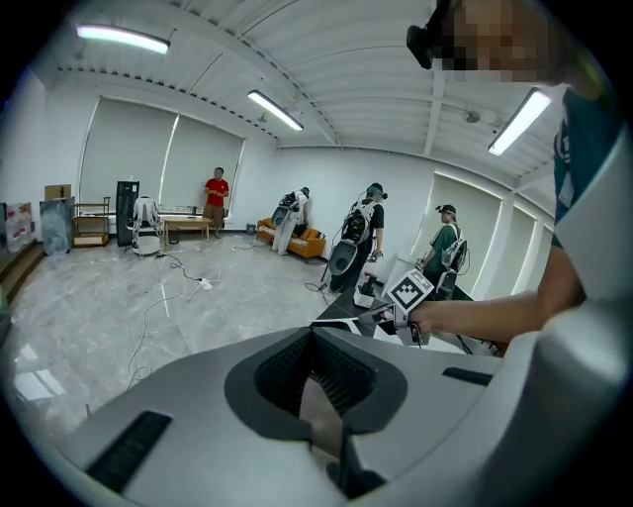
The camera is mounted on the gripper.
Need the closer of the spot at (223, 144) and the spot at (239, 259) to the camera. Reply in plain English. The nearer to the camera, of the spot at (223, 144) and the spot at (239, 259), is the spot at (239, 259).
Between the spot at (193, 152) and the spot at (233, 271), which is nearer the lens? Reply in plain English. In this photo, of the spot at (233, 271) and the spot at (193, 152), the one closer to the camera is the spot at (233, 271).
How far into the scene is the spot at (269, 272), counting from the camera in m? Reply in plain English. The spot at (269, 272) sits 2.42 metres from the camera.
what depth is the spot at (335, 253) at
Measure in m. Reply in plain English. The distance between the lens and the spot at (335, 253) is 2.06 metres.
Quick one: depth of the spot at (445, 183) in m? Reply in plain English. From where the picture was taken, the spot at (445, 183) is about 2.37 metres away.
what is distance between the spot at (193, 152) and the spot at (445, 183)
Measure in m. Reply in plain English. The distance from the spot at (193, 152) to the spot at (445, 183) is 5.64 metres.
